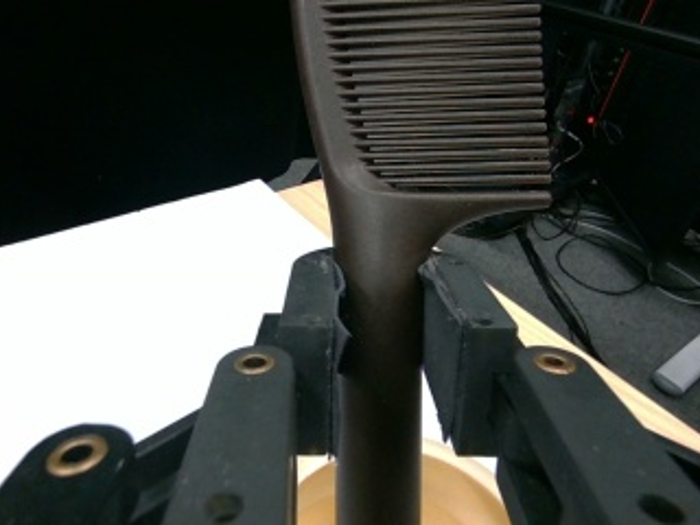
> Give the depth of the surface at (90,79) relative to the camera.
around 44.6 centimeters
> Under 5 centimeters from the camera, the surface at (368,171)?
no
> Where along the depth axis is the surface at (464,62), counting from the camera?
around 9.6 centimeters
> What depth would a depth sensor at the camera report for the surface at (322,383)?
around 7.8 centimeters
